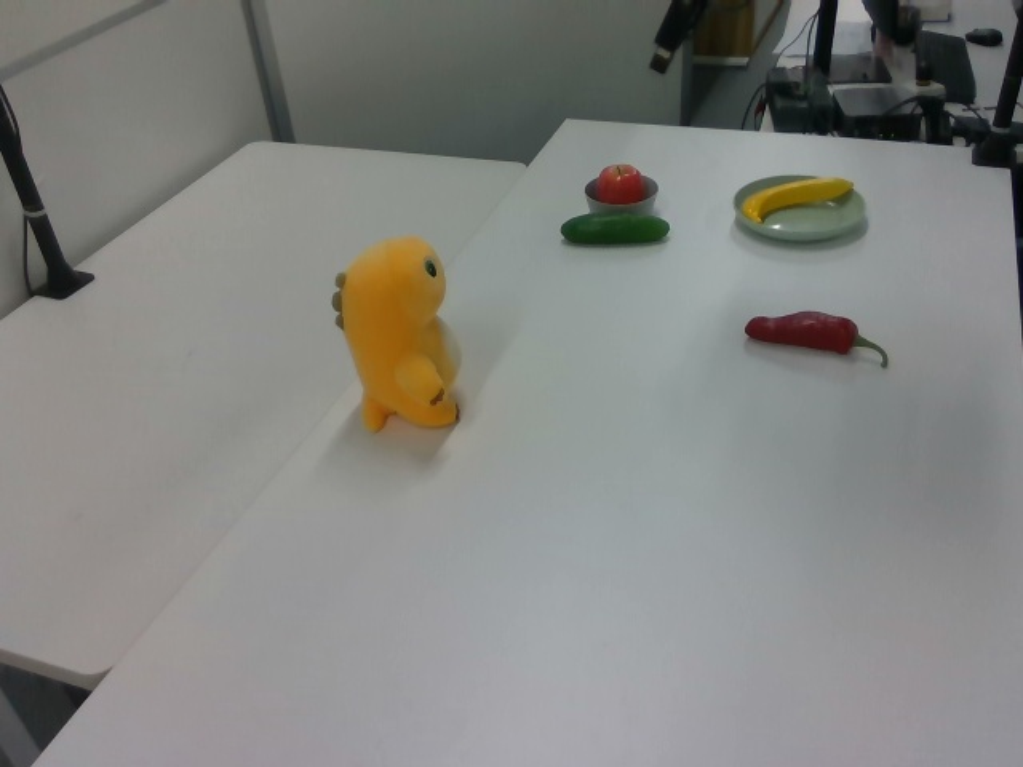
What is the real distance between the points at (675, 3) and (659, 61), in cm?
8.2
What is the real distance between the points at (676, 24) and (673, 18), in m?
0.009
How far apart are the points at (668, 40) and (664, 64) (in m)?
0.041
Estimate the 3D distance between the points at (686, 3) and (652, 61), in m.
0.095
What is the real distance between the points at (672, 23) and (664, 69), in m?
0.074
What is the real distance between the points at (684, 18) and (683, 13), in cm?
0.5
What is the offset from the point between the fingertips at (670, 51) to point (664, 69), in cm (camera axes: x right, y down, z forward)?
-1.4, 3.3, -3.6
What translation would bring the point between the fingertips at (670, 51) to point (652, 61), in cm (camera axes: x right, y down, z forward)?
-2.7, 2.4, -3.6
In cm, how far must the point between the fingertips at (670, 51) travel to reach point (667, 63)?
5.3
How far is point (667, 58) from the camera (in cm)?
115.9
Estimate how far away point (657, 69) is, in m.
1.174
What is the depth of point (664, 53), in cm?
115.7
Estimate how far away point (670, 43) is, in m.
1.126
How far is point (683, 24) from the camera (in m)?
1.104
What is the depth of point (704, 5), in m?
1.129
